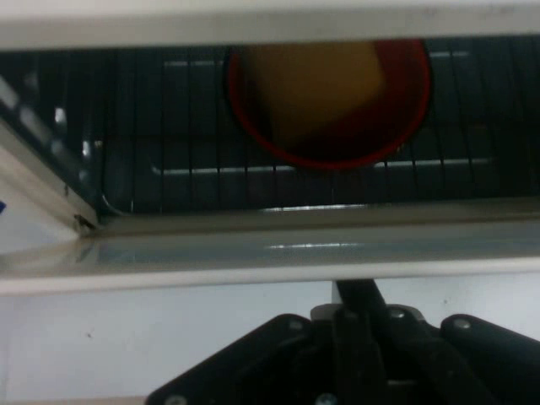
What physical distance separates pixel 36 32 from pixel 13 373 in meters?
0.325

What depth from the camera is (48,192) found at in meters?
0.299

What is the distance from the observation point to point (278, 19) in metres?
0.159

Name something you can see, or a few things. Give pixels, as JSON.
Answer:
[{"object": "round red bowl", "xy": [329, 148]}]

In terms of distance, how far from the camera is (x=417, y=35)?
0.543ft

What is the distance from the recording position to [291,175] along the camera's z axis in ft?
1.413

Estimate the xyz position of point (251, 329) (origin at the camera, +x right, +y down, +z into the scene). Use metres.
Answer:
(-0.016, 0.102, 0.406)

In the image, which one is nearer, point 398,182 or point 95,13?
point 95,13

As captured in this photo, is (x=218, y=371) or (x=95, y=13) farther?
(x=95, y=13)

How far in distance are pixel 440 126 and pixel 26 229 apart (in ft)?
1.182

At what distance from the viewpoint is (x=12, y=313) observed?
0.410 metres

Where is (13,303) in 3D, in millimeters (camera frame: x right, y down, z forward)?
(-205, 81, 412)

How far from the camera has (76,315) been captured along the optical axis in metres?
0.409

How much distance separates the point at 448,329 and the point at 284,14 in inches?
4.04

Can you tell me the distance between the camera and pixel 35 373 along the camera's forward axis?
39.7 centimetres

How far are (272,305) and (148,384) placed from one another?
0.111 m

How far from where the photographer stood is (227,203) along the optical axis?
1.393 feet
